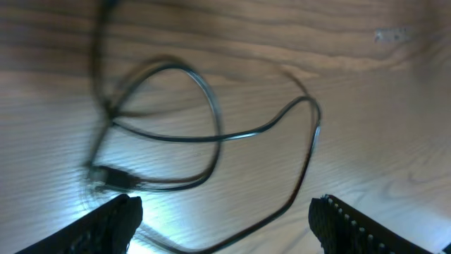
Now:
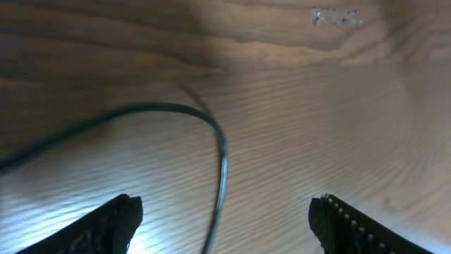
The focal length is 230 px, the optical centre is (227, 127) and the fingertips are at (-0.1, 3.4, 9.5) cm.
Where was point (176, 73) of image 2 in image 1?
[297, 76]
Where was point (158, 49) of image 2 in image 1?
[290, 62]
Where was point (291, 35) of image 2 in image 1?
[360, 50]
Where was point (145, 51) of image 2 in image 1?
[285, 64]
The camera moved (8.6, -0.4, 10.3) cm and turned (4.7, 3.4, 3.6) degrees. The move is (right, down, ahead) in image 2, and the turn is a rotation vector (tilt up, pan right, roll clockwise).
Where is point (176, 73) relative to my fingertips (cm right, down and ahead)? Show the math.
In image 1: (297, 76)
Lens distortion: small
Without the rotation = (297, 76) rotated by (-4.7, -3.4, -3.6) degrees = (279, 92)
Parallax in x = 279 - 176 = 103 px
Pixels from centre = 279 - 227 = 52 px
Depth = (focal length · move right - pixels from centre · move ahead) / parallax = (230 · 8.6 - 52 · 10.3) / 103 = (1978 - 535.6) / 103 = 1442.4 / 103 = 14.0 cm
Right of the camera = (x - centre x) · depth / focal length = (176 - 227) · 14.0 / 230 = -3.1 cm
Down from the camera = (y - centre y) · depth / focal length = (73 - 127) · 14.0 / 230 = -3.3 cm
From the fingertips = (right, down, depth) - fingertips = (-3.1, -3.3, 14.0) - (-0.1, 3.4, 9.5) = (-3.0, -6.7, 4.5) cm
Between the fingers? no
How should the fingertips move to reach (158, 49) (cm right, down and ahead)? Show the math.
In image 1: (290, 62)
Lens distortion: small
Without the rotation = (290, 62) rotated by (-4.7, -3.4, -3.6) degrees = (271, 79)
Parallax in x = 271 - 158 = 113 px
Pixels from centre = 271 - 227 = 44 px
Depth = (focal length · move right - pixels from centre · move ahead) / parallax = (230 · 8.6 - 44 · 10.3) / 113 = (1978 - 453.2) / 113 = 1524.8 / 113 = 13.5 cm
Right of the camera = (x - centre x) · depth / focal length = (158 - 227) · 13.5 / 230 = -4.0 cm
Down from the camera = (y - centre y) · depth / focal length = (49 - 127) · 13.5 / 230 = -4.6 cm
From the fingertips = (right, down, depth) - fingertips = (-4.0, -4.6, 13.5) - (-0.1, 3.4, 9.5) = (-3.9, -8.0, 4.0) cm
Between the fingers? no
